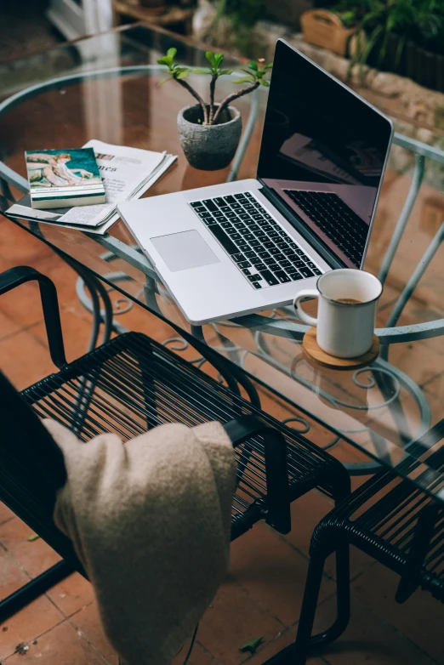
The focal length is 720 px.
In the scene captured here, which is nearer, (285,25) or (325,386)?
(325,386)

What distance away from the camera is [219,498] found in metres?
1.07

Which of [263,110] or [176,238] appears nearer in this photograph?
[176,238]

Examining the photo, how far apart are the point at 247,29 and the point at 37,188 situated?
2.69 metres

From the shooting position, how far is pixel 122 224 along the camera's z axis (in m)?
1.48

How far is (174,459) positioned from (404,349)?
464 mm

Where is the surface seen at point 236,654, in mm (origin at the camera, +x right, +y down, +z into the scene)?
(30, 682, 1533)

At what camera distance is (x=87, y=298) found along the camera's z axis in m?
2.35

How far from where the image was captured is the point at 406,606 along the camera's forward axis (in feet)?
5.32

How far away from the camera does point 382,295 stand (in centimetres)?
130

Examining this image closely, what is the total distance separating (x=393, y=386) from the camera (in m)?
1.17

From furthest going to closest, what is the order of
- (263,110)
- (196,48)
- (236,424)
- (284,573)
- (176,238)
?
(196,48), (263,110), (284,573), (176,238), (236,424)

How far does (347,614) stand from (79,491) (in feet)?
2.59

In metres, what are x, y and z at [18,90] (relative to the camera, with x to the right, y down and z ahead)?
(-0.64, -0.76, 2.27)

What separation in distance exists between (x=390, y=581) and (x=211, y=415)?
631 mm

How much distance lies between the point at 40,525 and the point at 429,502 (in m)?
0.64

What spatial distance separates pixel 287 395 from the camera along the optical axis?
1.15 meters

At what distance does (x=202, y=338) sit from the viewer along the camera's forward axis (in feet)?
4.07

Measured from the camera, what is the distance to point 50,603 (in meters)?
1.62

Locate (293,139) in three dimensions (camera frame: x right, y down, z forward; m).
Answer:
(0.14, -0.39, 1.45)

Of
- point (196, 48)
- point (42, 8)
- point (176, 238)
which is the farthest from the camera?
point (42, 8)

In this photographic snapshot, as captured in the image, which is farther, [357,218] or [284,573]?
[284,573]

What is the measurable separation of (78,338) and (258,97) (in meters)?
0.93
